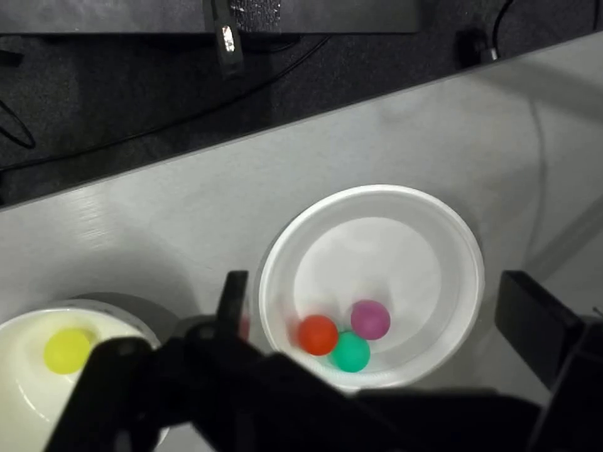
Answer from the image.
(1) In this picture, how far from the camera is the purple ball at (371, 320)?
Solution: 44.8 centimeters
(2) Measure the width of the purple ball at (371, 320) from the image.
Solution: 3.8 centimeters
(3) In the real world, how wide is the green ball at (351, 351)?
Solution: 3.5 centimeters
(4) open gripper how much for the red ball at (318, 334)?
Solution: 4.3 centimeters
(5) Guess how far the bowl is from the lens.
Solution: 42.2 centimeters
